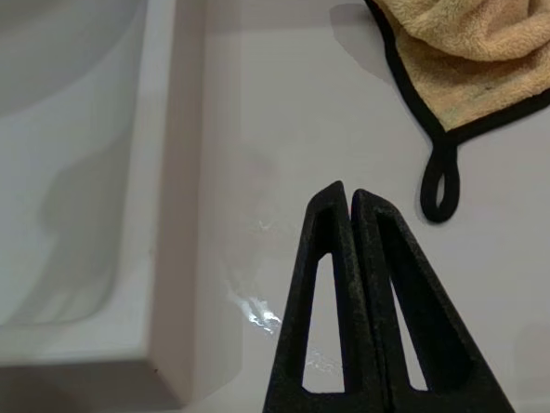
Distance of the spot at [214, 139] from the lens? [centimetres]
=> 33.4
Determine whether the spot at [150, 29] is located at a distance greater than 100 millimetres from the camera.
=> yes
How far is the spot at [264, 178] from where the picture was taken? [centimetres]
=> 31.8
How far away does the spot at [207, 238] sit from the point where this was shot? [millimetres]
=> 299
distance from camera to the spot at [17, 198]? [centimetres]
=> 34.9
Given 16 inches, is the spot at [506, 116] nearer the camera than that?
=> yes
